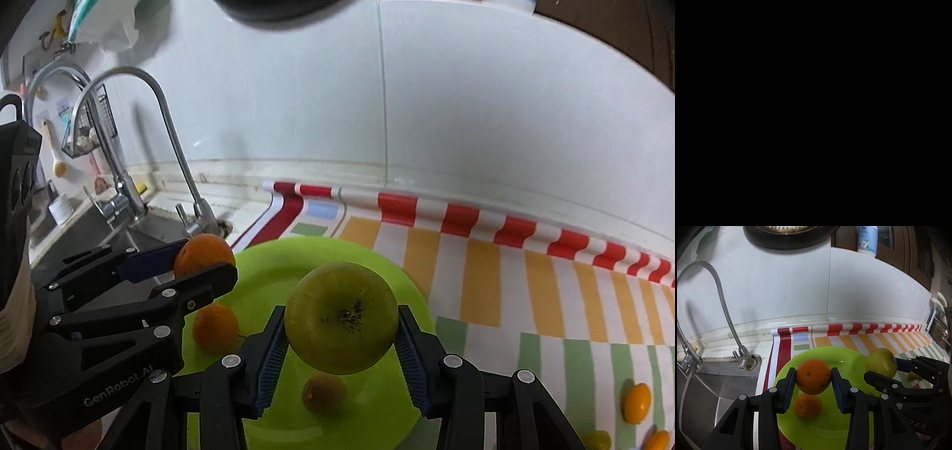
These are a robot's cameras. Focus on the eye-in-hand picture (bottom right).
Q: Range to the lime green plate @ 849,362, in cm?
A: 22 cm
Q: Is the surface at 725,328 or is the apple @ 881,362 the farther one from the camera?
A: the surface at 725,328
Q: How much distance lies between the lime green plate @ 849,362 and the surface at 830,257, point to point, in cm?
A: 25 cm
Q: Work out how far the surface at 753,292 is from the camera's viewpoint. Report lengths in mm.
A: 214 mm
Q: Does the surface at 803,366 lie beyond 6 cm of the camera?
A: yes
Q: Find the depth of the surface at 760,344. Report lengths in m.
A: 0.28 m
